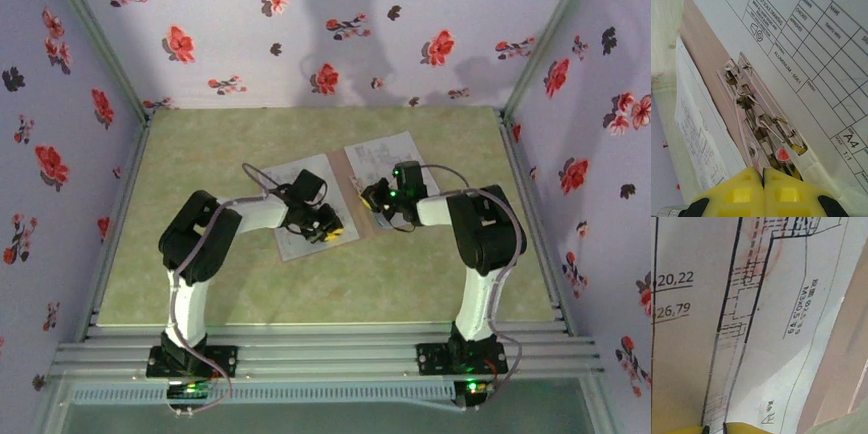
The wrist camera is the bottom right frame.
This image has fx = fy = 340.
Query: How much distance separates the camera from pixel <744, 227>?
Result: 2.5 inches
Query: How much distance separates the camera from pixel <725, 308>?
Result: 2.9 inches
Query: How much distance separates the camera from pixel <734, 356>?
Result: 3.4 inches
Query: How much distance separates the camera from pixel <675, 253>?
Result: 2.2 inches
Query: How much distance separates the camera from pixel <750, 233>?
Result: 2.6 inches
